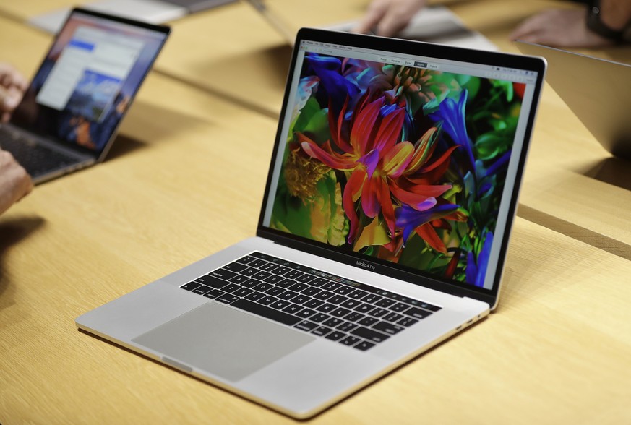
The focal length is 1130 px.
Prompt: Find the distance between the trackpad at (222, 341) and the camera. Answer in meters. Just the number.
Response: 0.980

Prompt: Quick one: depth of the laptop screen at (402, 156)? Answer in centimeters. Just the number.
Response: 105.7

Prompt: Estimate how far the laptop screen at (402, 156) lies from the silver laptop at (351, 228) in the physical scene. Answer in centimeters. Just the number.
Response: 8.5

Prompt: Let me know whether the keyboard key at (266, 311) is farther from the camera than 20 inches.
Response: yes

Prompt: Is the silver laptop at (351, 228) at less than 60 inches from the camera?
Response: yes

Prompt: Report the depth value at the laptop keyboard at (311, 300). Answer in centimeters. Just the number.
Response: 102.2

